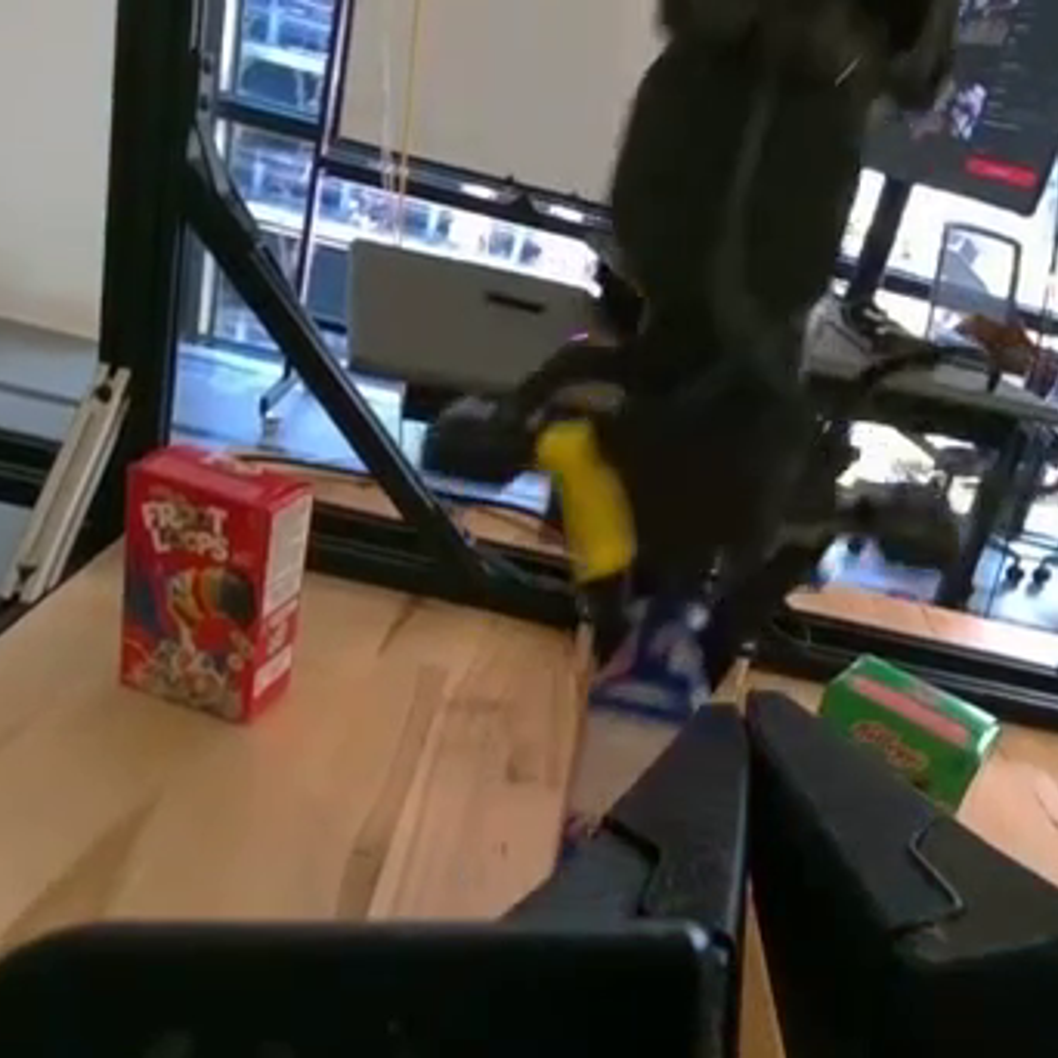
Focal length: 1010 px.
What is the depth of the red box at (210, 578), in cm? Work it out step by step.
Real span: about 12.7 cm
Endpoints: (194, 707), (225, 459)
Span in the image = sqrt((225 - 194)^2 + (707 - 459)^2) = 250 px
Depth = focal length * real span / span in the image = 1010 * 12.7 / 250 = 51.3 cm
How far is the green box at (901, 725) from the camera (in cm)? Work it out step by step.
Real span: about 7.2 cm
Endpoints: (827, 684), (979, 768)
Span in the image = sqrt((979 - 827)^2 + (768 - 684)^2) = 174 px
Depth = focal length * real span / span in the image = 1010 * 7.2 / 174 = 41.8 cm
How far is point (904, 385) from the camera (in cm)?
110.1
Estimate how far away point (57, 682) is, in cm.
49.8
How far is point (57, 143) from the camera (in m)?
3.251
